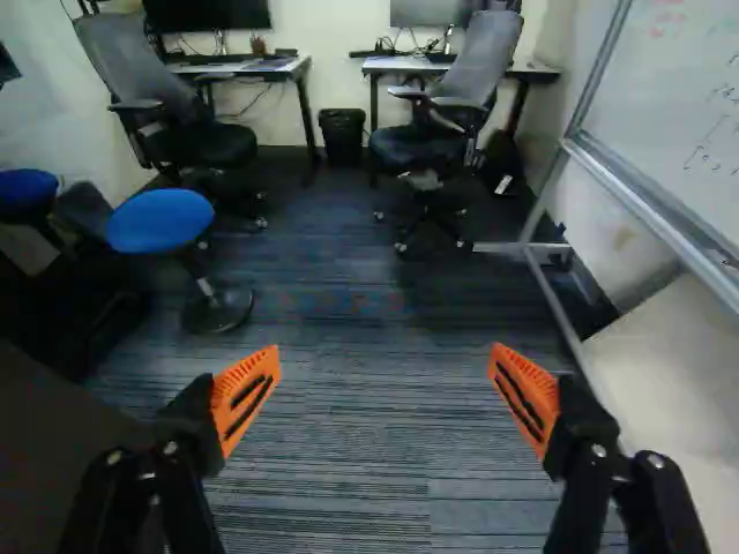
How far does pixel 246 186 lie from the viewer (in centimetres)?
215.7

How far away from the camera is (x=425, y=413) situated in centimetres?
102.4

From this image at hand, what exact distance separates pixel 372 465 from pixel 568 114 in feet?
6.840

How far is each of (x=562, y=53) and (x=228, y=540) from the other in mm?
2780

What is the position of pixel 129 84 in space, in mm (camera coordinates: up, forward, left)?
(968, 1260, 1189)

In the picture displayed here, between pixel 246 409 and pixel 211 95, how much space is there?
2106 mm

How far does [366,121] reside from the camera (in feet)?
7.750

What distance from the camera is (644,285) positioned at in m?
1.070

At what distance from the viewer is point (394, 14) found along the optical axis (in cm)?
178.2

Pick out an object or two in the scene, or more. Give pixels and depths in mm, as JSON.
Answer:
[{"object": "blue stool", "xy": [162, 222], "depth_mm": 897}, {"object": "bin", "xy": [343, 135], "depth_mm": 2215}]

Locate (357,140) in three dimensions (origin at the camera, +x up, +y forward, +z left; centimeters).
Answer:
(124.2, 229.5, 19.4)

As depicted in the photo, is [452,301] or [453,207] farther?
[453,207]

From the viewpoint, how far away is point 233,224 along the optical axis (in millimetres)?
1827

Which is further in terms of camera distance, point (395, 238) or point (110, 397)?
point (395, 238)

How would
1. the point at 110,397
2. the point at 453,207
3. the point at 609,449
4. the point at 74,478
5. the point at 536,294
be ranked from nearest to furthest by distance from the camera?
the point at 609,449, the point at 74,478, the point at 110,397, the point at 536,294, the point at 453,207

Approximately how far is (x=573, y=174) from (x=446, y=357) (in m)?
1.279

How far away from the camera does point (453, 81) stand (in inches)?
53.24

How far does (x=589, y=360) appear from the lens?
42.75 inches
